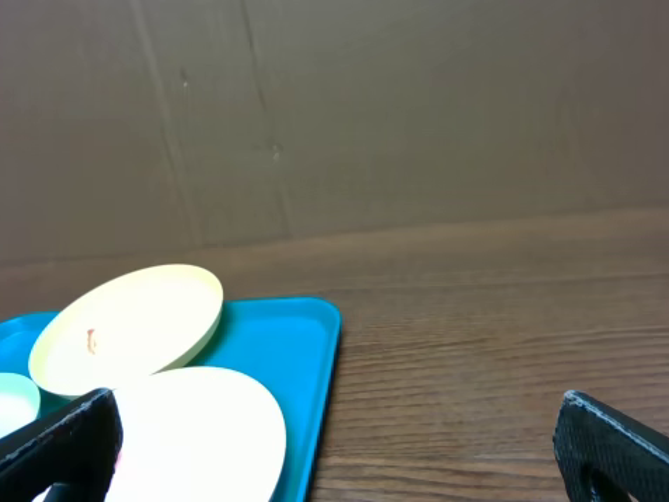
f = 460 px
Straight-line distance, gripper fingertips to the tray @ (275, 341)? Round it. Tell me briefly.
About 34cm straight-line.
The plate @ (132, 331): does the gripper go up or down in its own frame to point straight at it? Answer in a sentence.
The gripper should go down.
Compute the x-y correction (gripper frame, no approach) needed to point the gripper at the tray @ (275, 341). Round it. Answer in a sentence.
It's 6cm left and 19cm down in the gripper's frame.
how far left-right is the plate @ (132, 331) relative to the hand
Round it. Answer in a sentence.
It comes to 21cm left.
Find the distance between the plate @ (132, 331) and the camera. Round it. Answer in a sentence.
I'd estimate 47cm.
